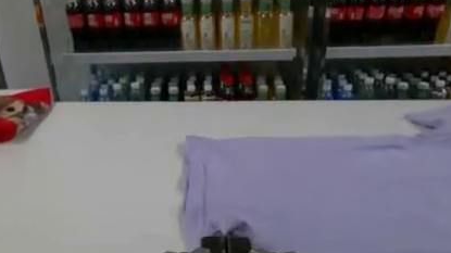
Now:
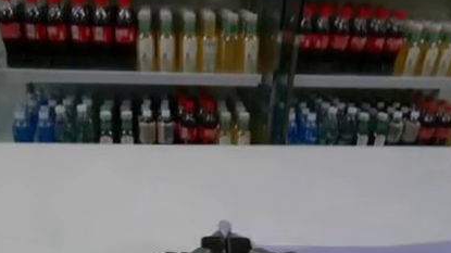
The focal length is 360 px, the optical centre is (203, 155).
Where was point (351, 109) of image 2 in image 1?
[389, 78]
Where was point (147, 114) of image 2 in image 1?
[191, 89]
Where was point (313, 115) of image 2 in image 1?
[349, 86]
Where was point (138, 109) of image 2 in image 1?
[184, 84]
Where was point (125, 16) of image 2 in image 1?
[170, 1]
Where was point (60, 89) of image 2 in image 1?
[117, 70]
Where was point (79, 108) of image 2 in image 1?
[133, 85]
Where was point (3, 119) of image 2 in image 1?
[72, 96]
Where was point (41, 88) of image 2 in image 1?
[102, 69]
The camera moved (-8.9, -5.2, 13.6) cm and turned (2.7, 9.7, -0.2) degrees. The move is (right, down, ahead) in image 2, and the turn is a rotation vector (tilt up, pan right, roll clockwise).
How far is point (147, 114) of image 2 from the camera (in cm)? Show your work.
Match in image 1: (191, 89)
Lens distortion: small
Without the rotation = (191, 89) rotated by (-2.7, -9.7, 0.2) degrees = (130, 105)
Disparity in x = 130 - 147 = -17 px
Pixels from centre = 130 - 203 = -73 px
Depth = (focal length · move right - pixels from centre · move ahead) / disparity = (360 · (-8.9) - (-73) · 13.6) / (-17) = (-3204 - (-992.8)) / (-17) = -2211.2 / (-17) = 130.1 cm
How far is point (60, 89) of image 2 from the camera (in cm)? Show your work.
Match in image 1: (117, 70)
Lens distortion: small
Without the rotation = (117, 70) rotated by (-2.7, -9.7, 0.2) degrees = (51, 83)
Disparity in x = 51 - 60 = -9 px, too small to triangulate
Estimated depth ≈ 144.7 cm
